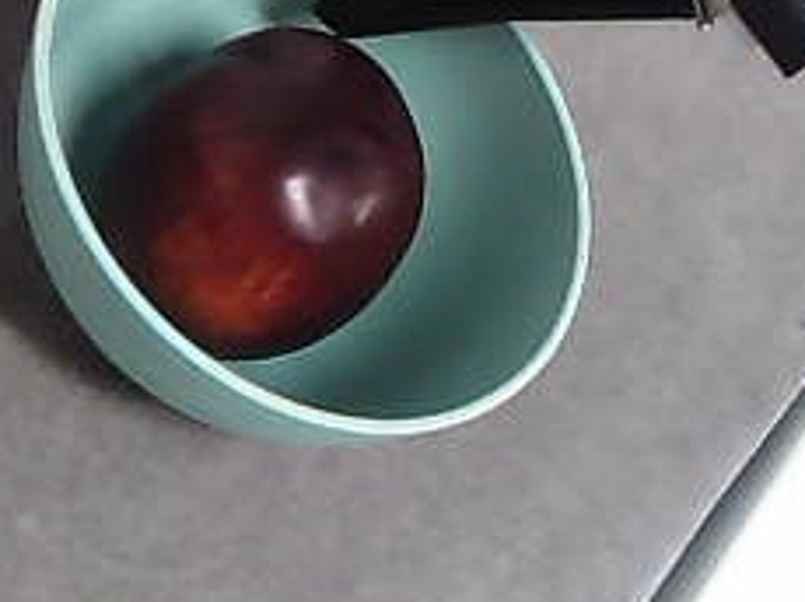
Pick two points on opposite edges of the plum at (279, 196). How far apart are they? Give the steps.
True size: about 5.5 cm
Opposite edges: (173, 90), (376, 293)
Size in pixels = sqrt((376 - 173)^2 + (293 - 90)^2) = 287 px
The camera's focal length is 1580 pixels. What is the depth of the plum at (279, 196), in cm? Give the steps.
Depth = focal length * true size / size in pixels = 1580 * 5.5 / 287 = 30.3 cm
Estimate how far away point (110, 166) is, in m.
0.320
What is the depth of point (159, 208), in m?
0.303
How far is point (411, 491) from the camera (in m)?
0.357
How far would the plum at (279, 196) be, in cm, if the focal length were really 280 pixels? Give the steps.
Depth = focal length * true size / size in pixels = 280 * 5.5 / 287 = 5.4 cm
